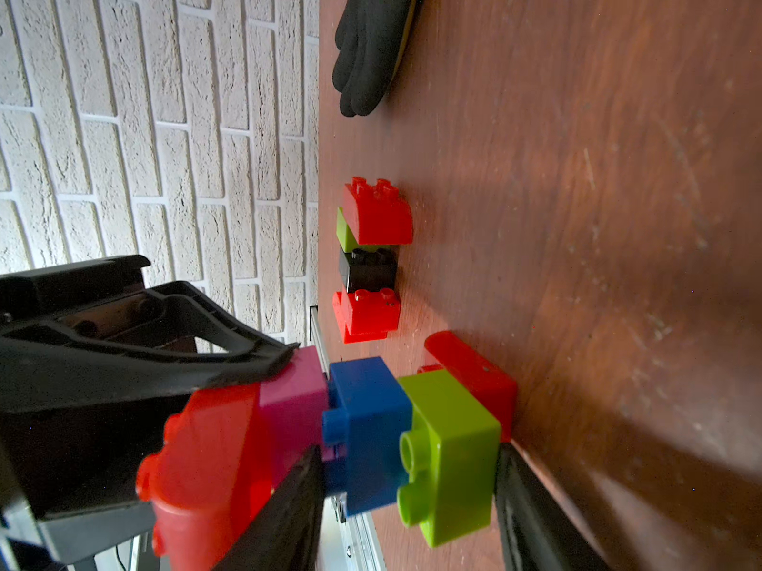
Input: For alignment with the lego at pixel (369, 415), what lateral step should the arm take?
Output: left by 1.3 cm
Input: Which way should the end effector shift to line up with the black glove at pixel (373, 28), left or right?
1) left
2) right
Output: 1
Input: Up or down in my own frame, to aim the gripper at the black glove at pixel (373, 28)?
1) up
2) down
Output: 1
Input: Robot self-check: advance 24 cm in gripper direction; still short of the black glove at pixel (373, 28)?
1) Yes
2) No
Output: 2
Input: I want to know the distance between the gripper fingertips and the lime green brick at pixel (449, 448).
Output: 1.9 cm
